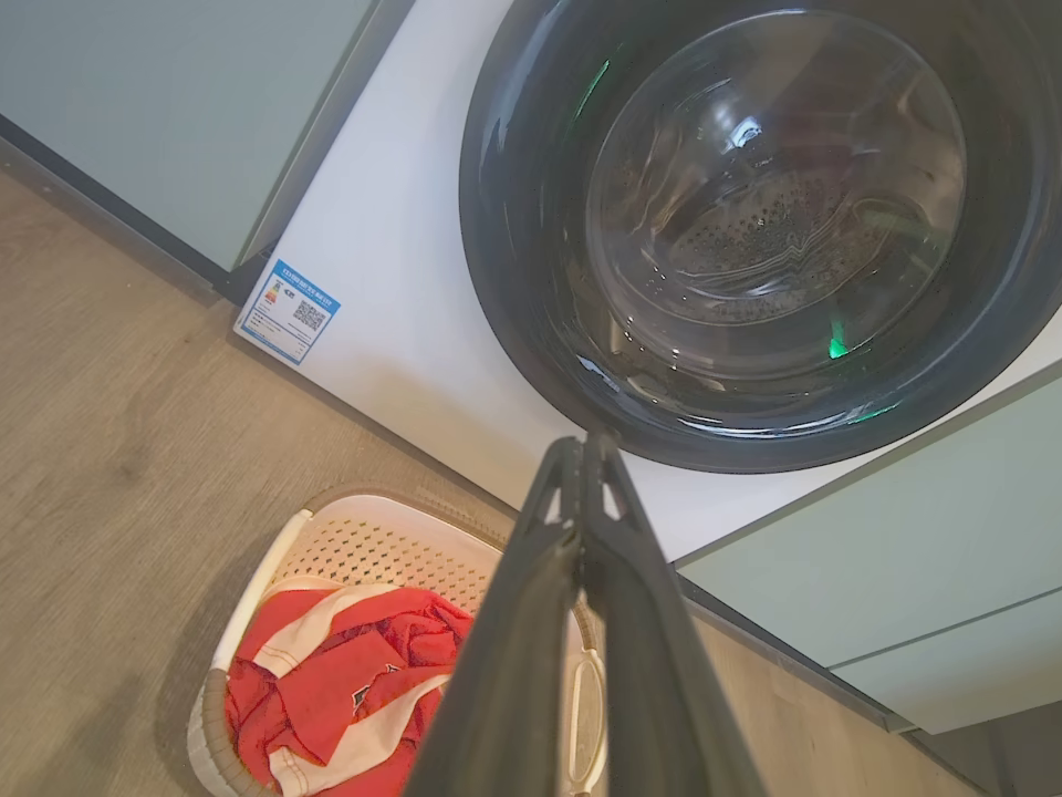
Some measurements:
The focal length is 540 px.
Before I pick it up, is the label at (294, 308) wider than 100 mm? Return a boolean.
False
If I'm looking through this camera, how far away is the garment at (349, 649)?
Approx. 436 mm.
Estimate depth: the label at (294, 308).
Approx. 536 mm.
